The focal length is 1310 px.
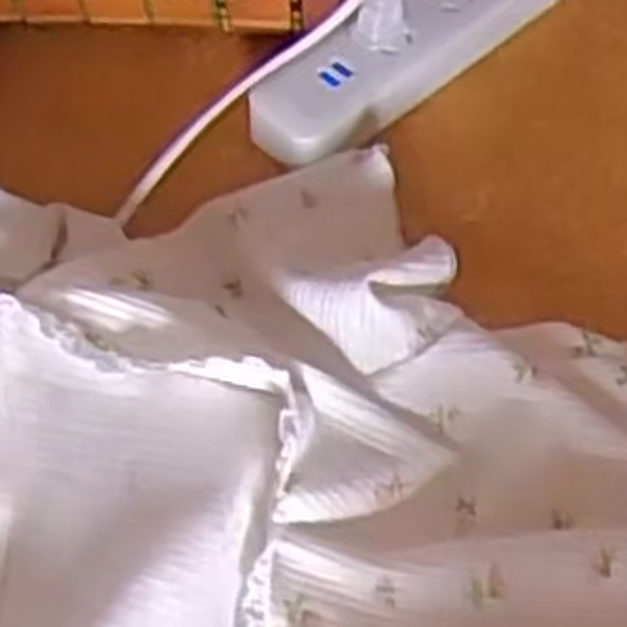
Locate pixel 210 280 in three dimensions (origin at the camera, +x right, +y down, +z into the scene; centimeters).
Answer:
(-4.4, -1.4, 55.8)

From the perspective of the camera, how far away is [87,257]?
21.32 inches

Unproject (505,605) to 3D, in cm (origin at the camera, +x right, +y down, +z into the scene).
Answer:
(6.7, 10.3, 47.3)

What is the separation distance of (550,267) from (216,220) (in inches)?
5.75

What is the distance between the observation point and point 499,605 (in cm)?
47.4

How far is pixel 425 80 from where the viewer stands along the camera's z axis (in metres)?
0.619

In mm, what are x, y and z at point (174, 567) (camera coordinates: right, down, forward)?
(-48, 87, 450)

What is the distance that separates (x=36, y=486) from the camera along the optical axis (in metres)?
0.475

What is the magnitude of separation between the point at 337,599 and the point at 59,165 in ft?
1.113

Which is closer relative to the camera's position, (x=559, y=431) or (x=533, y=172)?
(x=559, y=431)

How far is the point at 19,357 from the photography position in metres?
0.490

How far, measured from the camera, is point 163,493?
47.8cm

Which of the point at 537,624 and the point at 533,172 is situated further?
the point at 533,172

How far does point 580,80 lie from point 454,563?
27.2 cm

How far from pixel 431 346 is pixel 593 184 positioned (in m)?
0.147

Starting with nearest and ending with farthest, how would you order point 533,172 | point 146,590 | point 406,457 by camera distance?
1. point 146,590
2. point 406,457
3. point 533,172

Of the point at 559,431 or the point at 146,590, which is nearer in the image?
the point at 146,590

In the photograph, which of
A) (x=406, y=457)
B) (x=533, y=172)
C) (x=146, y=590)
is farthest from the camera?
(x=533, y=172)

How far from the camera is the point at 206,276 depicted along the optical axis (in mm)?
557

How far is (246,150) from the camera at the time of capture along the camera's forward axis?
0.611 metres

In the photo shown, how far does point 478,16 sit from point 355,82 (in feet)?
0.242

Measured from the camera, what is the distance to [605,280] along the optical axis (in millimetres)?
569

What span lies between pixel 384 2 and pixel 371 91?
0.134 feet
